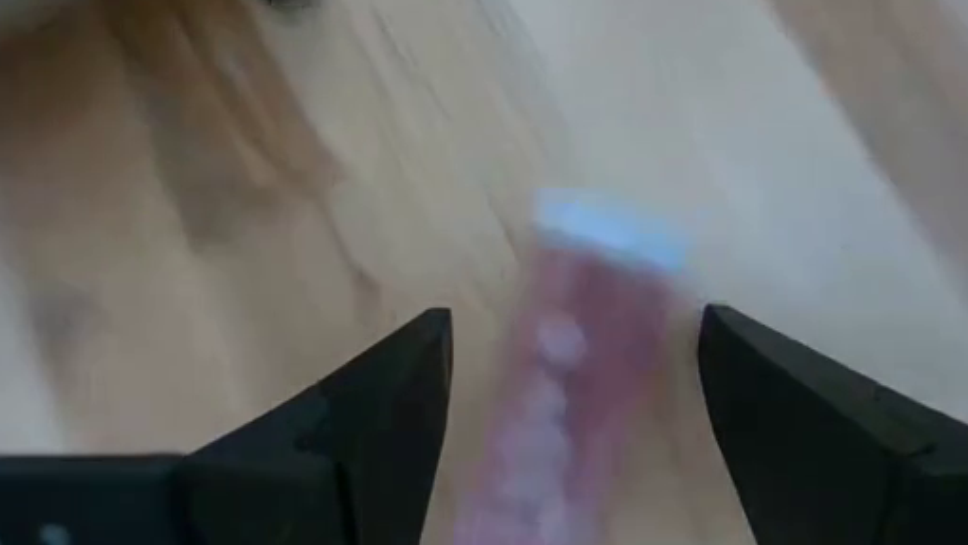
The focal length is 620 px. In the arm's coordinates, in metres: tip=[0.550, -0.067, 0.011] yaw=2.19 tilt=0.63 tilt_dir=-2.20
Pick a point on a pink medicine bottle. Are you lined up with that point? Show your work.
Pink medicine bottle: pixel (560, 357)
Where the gripper would land if lowered straight down: (588, 335)
Gap right in the picture ~ -0.005 m
Gap up in the picture ~ -0.004 m
Picture right, in the arm's axes = (cos(yaw), sin(yaw)) = (cos(2.19), sin(2.19)) = (-0.580, 0.814)
Picture up, in the arm's axes = (-sin(yaw), cos(yaw)) = (-0.814, -0.580)
Move = gap right * picture right + gap up * picture up = -0.005 * (-0.580, 0.814) + (-0.004) * (-0.814, -0.580) = (0.006, -0.002) m
Target = tip + move = (0.550, -0.067) + (0.006, -0.002) = (0.556, -0.069) m
Distance to move = sqrt(0.006**2 + (-0.002)**2) = 0.006 m
Lined up (within 0.02 m)? 0.006 < 0.02, so yes
